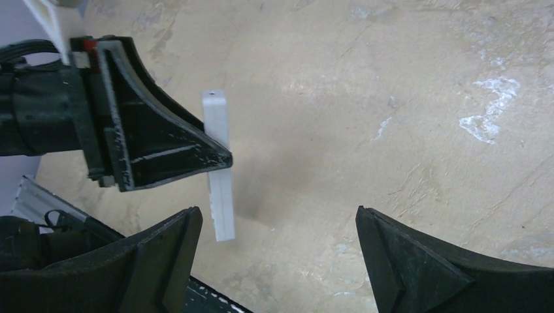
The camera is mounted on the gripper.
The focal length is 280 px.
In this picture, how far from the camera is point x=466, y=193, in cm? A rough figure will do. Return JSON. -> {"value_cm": 24}
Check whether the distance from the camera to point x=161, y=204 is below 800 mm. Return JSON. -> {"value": true}
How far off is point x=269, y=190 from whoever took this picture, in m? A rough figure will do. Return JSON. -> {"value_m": 0.33}
